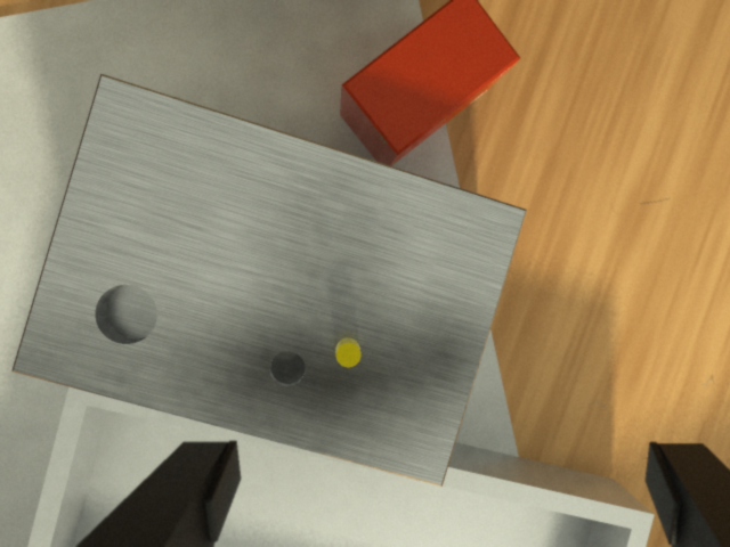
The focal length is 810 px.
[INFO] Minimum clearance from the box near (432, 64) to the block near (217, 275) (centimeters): 0.4cm
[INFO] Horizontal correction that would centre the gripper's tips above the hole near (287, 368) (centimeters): 2.8cm
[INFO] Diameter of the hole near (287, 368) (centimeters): 0.9cm
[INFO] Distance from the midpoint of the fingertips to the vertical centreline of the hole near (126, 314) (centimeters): 6.8cm
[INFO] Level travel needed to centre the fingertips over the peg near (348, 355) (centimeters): 1.4cm
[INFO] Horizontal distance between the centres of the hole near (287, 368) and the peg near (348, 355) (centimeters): 1.6cm
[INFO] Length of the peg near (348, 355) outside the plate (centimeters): 0.9cm
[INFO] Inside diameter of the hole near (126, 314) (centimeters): 1.5cm
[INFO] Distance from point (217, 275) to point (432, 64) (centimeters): 7.9cm
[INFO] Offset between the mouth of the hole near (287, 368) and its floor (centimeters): 0.3cm
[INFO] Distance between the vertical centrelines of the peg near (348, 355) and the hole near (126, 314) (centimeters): 5.5cm
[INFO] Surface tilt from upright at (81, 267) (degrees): 90 degrees
